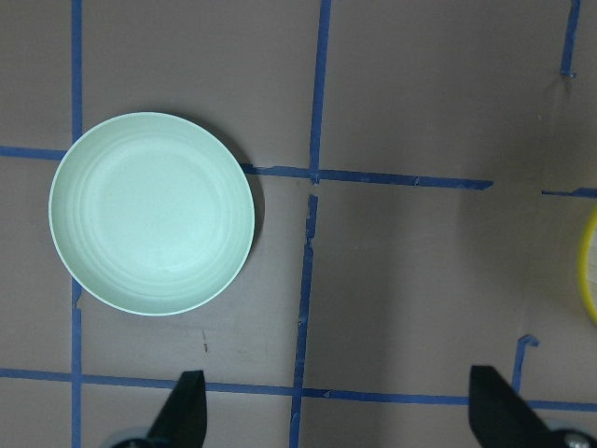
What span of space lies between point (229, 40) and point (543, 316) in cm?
44.1

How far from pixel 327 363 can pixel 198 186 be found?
238mm

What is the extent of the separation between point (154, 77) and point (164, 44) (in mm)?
34

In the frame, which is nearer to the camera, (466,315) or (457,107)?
(457,107)

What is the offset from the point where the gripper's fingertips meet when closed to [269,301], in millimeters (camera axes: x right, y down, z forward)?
(-47, 25, 307)

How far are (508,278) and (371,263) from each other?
0.149 m

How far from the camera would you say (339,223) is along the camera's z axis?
0.456m

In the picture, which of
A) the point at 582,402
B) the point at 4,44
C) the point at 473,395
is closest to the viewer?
the point at 473,395

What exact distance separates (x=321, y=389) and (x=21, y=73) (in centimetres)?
45.4

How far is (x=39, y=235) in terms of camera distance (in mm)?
453

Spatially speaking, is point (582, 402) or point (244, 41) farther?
point (582, 402)

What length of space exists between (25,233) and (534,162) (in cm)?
53.7

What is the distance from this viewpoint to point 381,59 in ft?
1.420

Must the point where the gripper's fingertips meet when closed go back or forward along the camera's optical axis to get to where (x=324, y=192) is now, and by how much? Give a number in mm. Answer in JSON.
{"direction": "forward", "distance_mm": 291}

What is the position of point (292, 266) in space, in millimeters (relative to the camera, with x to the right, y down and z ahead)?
(-9, 43, 462)

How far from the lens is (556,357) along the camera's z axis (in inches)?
18.88

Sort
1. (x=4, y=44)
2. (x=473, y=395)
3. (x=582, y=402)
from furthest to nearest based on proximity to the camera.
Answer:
1. (x=582, y=402)
2. (x=4, y=44)
3. (x=473, y=395)

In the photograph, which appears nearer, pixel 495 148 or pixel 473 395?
pixel 473 395

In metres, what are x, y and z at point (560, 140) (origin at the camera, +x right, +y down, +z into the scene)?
(0.268, -0.088, 0.446)

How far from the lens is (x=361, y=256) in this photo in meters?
0.461

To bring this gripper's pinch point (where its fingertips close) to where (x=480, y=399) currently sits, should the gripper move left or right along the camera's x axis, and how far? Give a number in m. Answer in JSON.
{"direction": "right", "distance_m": 0.045}

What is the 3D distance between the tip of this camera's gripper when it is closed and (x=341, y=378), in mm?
340

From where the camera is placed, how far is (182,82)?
1.422ft

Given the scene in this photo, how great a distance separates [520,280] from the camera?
18.37 inches

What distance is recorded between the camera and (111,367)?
47.5 centimetres

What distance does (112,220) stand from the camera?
1.466 ft

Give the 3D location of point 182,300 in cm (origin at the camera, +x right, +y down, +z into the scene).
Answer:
(-12.3, 7.7, 44.8)
